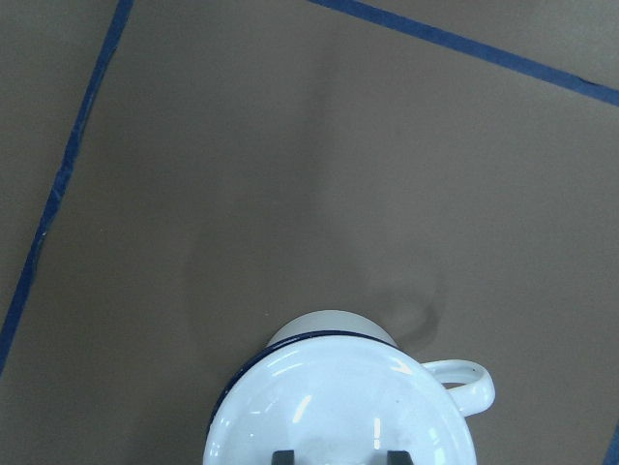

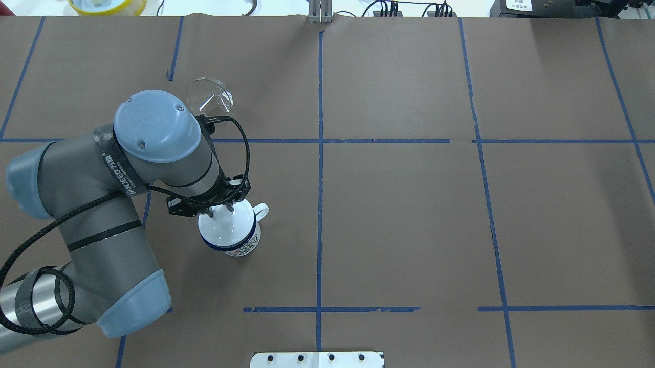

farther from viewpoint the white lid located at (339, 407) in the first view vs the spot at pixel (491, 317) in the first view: spot at pixel (491, 317) in the first view
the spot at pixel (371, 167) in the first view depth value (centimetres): 29.2
